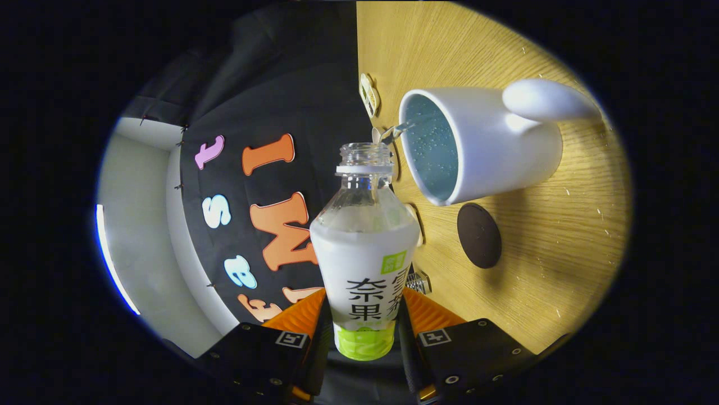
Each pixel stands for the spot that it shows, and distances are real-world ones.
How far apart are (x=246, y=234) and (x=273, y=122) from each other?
603 millimetres

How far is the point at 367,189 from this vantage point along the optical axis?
0.091m

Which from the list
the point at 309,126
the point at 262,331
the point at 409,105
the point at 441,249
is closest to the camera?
the point at 262,331

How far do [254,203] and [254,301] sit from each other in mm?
612

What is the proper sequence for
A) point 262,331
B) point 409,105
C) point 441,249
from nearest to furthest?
point 262,331, point 409,105, point 441,249

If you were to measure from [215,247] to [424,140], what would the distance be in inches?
42.97

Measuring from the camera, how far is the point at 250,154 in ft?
2.272

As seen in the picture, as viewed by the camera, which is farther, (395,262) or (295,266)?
(295,266)

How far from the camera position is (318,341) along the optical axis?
6.9 centimetres

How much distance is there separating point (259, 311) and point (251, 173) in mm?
845

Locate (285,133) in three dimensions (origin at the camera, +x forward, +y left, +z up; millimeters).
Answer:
(685, 347, 384)

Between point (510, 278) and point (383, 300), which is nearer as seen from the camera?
point (383, 300)

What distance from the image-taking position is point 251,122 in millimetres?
684

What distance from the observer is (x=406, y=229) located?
0.086 metres

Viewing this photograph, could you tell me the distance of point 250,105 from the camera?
0.677 metres

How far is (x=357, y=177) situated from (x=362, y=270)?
51 mm

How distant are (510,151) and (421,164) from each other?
63mm

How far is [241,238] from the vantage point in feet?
2.351

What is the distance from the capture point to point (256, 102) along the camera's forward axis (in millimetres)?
676

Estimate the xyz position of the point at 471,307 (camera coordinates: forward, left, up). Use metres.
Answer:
(0.225, -0.177, -0.187)

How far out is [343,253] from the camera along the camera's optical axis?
80 millimetres

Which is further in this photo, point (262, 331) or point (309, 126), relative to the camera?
point (309, 126)

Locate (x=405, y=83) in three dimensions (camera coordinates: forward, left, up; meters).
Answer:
(0.277, -0.081, 0.288)
